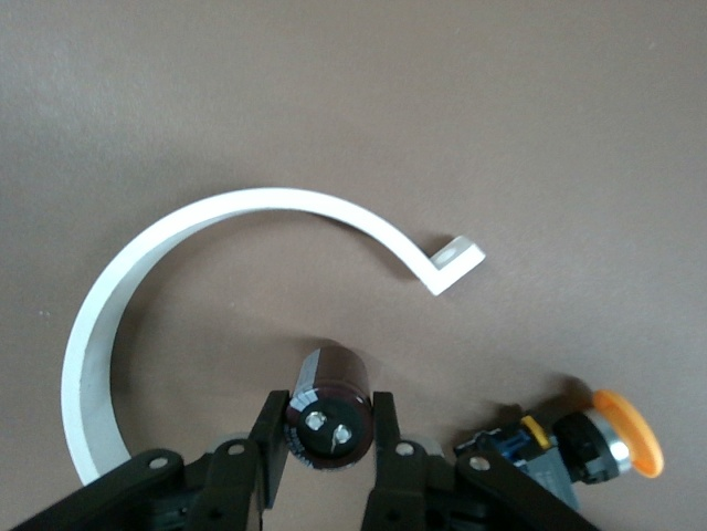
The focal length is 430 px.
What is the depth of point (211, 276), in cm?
17.7
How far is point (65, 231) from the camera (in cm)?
17.0
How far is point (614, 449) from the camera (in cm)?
17.7
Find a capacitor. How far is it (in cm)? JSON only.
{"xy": [329, 409], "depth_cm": 14.0}
